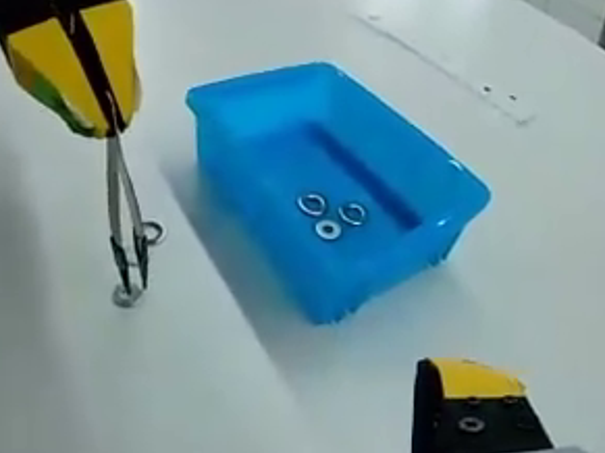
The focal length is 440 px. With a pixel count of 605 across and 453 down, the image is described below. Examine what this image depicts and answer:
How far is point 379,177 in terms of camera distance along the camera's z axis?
30.7 cm

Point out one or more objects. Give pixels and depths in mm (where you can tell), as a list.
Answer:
- table (161, 439): 170 mm
- tweezers (123, 217)

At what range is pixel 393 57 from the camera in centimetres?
47.6

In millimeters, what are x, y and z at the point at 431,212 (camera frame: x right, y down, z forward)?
(84, -7, 278)

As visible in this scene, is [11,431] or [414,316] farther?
[414,316]

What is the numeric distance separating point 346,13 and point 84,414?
0.569m

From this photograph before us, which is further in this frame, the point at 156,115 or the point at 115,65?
the point at 156,115

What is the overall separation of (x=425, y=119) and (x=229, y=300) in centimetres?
25.8

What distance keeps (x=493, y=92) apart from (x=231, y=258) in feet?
1.234

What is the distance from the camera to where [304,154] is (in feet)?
1.049

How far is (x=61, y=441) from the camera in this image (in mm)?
156

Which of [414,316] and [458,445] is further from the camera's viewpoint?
[414,316]

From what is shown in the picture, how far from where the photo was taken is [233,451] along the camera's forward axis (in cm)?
17.4

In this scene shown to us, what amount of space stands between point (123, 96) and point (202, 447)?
149 millimetres

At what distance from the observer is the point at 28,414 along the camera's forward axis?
0.159 metres

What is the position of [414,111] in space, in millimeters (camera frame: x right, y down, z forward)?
(109, -103, 396)

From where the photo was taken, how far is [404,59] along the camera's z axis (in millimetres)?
480

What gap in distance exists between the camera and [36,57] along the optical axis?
0.118 metres
